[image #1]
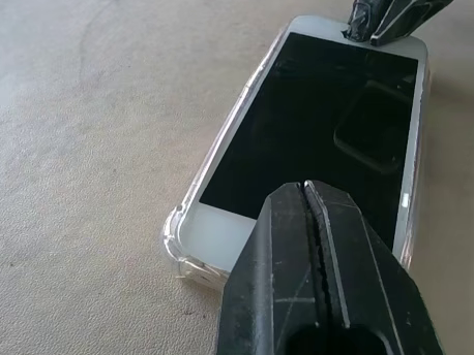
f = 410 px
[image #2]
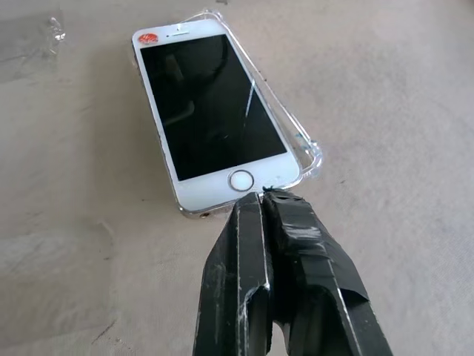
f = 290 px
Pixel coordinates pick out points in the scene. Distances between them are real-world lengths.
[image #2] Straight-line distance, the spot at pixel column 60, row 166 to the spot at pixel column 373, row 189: 165 mm.
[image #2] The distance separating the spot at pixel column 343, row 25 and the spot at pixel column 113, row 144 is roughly 167 mm.
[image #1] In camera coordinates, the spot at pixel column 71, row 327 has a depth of 105 mm.
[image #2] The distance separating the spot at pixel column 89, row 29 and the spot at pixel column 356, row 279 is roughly 221 mm.
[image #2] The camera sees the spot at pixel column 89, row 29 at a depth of 198 mm.
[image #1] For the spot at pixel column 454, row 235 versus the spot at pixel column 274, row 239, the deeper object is the spot at pixel column 454, row 235.
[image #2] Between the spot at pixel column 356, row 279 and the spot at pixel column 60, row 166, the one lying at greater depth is the spot at pixel column 60, row 166.
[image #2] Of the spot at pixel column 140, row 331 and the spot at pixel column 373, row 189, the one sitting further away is the spot at pixel column 373, row 189.
